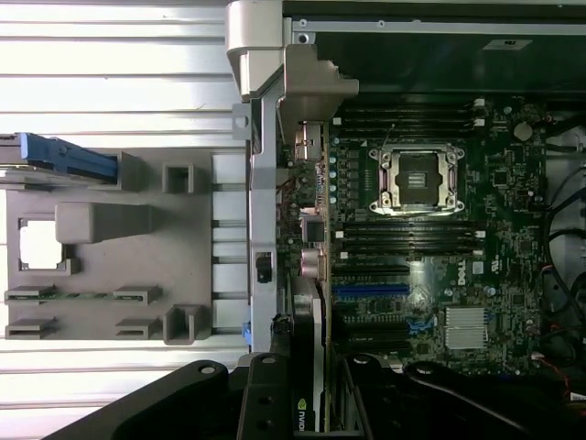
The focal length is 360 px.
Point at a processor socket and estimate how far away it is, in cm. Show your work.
Pixel: (417, 173)
Endpoints: (379, 180), (456, 180)
Size in pixels = 456 - 379 = 77 px
True size: about 8.2 cm
Depth = focal length * true size / size in pixels = 360 * 8.2 / 77 = 38.3 cm
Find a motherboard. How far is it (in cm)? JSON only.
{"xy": [417, 211], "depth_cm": 38.0}
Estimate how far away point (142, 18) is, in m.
0.381
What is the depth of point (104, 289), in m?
0.384
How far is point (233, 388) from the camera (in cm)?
9.9
